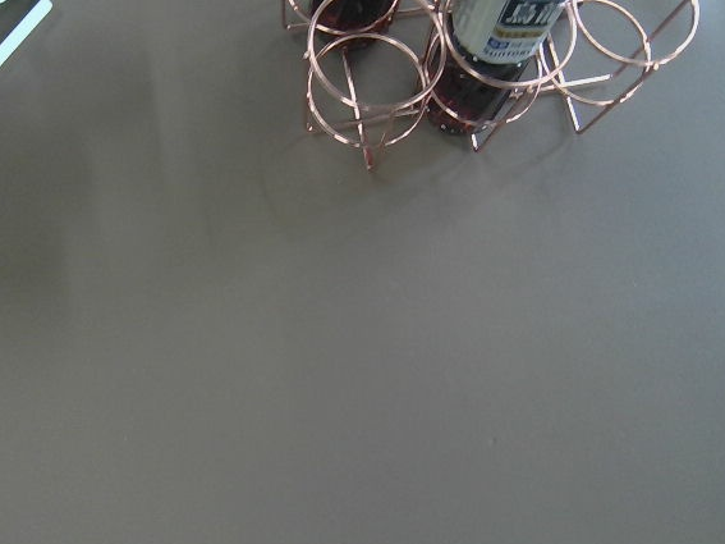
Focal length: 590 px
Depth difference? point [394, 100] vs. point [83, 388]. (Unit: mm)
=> Point [394, 100] sits 62mm further back.
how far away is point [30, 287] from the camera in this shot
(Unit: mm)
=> 423mm from the camera.
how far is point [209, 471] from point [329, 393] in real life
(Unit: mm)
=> I get 99mm.
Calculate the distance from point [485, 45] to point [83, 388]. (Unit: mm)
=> About 350mm, straight-line.
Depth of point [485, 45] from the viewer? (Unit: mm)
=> Roughly 349mm.
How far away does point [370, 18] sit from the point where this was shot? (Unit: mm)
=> Its depth is about 437mm.
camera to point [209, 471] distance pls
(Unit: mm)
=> It's about 415mm away.
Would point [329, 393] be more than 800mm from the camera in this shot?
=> no
